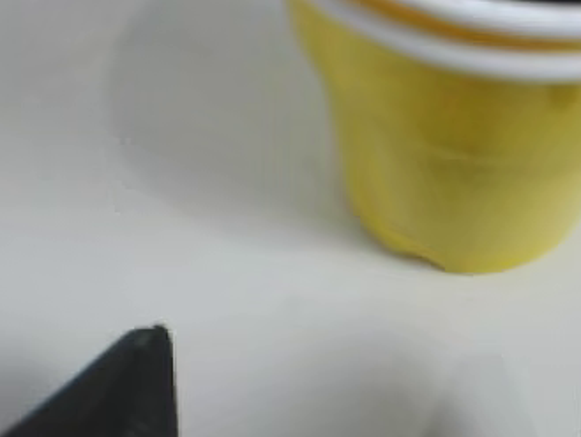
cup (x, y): (537, 13)
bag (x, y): no bag in view
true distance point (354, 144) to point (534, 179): 2.9 centimeters
